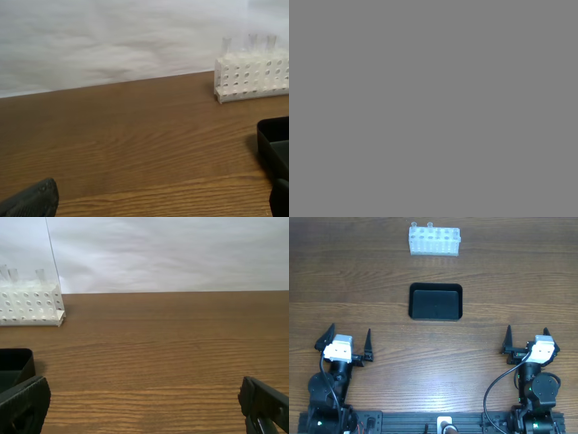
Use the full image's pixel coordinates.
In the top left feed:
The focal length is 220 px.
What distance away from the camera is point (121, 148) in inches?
15.04

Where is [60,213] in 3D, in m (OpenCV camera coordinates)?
(-0.107, 0.136, 0.288)

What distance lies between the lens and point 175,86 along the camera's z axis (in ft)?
1.850

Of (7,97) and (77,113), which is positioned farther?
(7,97)

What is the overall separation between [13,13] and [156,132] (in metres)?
0.454

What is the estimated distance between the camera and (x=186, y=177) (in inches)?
11.99

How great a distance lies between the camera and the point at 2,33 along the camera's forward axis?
1.884 feet

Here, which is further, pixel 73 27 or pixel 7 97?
pixel 7 97

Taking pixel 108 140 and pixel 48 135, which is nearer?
pixel 108 140

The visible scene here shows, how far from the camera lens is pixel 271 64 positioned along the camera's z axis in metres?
0.415

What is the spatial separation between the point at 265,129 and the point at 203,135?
0.102 metres

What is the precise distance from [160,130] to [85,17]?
1.143 feet

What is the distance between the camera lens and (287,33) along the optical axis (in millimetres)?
572

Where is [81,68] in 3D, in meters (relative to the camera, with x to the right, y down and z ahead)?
(-0.171, -0.108, 0.620)

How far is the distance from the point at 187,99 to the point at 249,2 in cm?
30.1

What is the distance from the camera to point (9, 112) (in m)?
0.566

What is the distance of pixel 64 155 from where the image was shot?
0.387 metres
